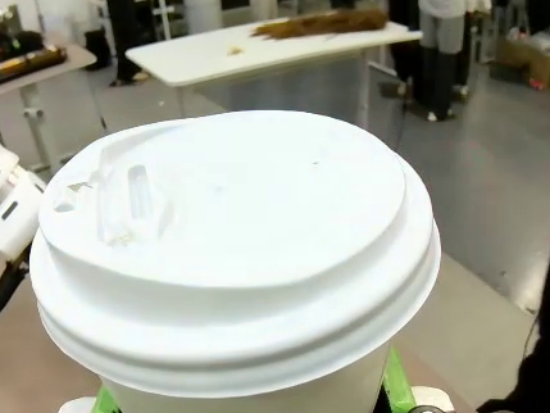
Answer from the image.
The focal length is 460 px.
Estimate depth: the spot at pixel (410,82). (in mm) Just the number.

3430

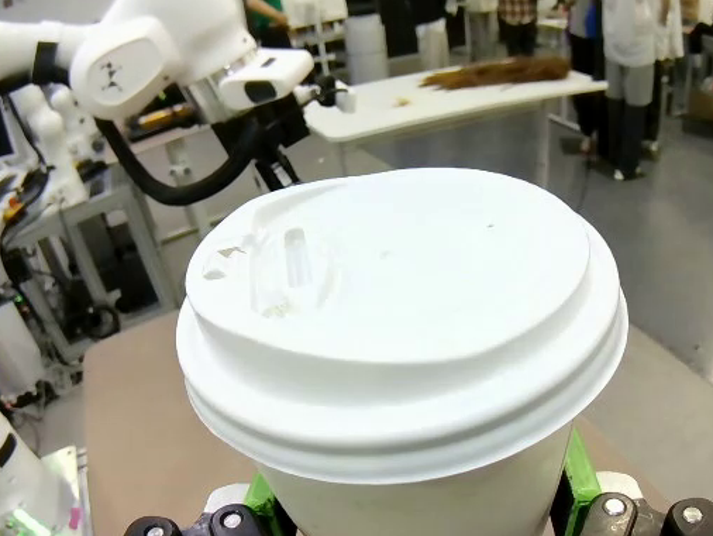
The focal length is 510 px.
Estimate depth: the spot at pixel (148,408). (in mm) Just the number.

686

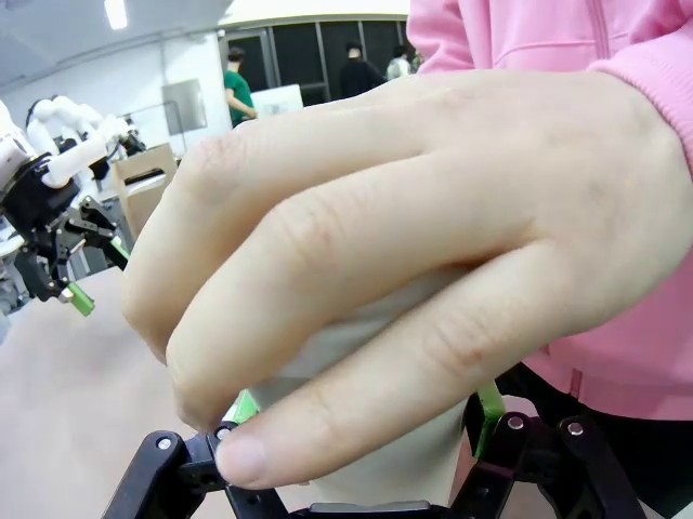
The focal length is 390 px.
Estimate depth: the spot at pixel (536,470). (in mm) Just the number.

87

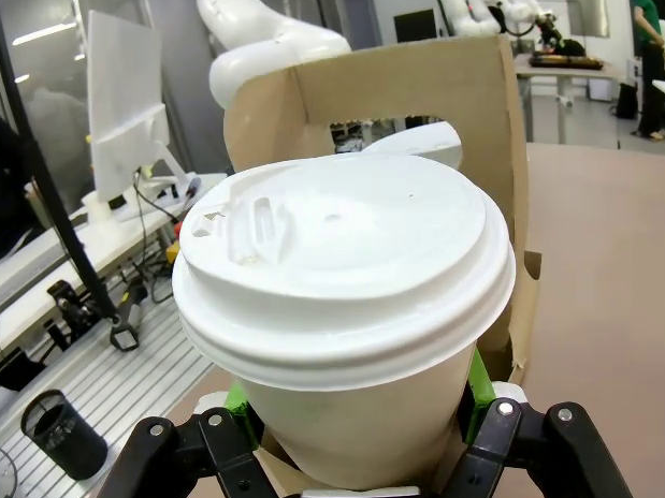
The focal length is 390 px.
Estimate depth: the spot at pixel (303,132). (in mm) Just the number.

159

